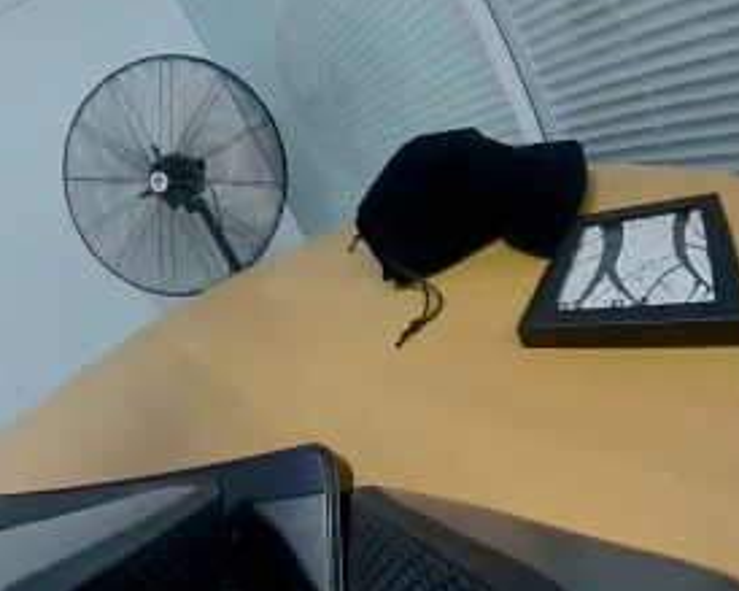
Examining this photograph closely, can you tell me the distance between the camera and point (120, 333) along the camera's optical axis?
1372 mm

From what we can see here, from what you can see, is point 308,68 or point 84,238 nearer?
point 308,68

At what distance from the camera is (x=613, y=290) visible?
0.687 ft

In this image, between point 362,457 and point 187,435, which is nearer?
point 362,457

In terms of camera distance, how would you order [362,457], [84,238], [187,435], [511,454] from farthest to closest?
[84,238] → [187,435] → [362,457] → [511,454]

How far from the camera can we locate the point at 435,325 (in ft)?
0.947

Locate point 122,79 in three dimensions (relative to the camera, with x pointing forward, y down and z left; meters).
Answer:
(0.974, -0.644, 0.707)

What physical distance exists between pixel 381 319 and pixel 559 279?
0.141m

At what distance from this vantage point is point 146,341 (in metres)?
0.626

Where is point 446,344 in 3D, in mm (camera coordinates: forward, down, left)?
(262, 31, -49)

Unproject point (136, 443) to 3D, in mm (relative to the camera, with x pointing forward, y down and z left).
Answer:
(309, 132, 200)

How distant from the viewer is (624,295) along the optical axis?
0.202m

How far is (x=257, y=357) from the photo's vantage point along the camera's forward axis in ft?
1.219

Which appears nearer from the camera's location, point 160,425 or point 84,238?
point 160,425

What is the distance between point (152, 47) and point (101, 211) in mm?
709

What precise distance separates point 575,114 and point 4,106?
1.761 m

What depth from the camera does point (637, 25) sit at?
15.12 inches

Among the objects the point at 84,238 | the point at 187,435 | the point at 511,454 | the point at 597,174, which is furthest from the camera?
the point at 84,238

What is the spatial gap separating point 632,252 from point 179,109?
1.195 meters

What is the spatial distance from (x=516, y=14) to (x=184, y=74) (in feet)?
3.015

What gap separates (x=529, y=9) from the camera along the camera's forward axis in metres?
0.469

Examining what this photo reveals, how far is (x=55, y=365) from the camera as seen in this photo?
126.6 centimetres

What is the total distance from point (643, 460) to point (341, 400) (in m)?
0.169
